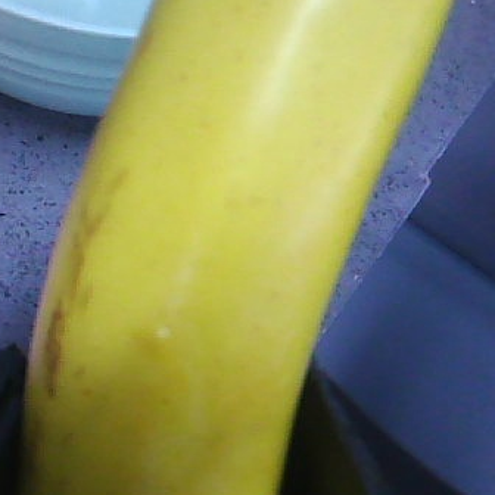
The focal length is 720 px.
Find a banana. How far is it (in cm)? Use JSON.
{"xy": [248, 128], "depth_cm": 8.7}
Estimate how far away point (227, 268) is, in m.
0.09
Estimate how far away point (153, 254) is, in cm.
8.7
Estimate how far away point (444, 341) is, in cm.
128.3
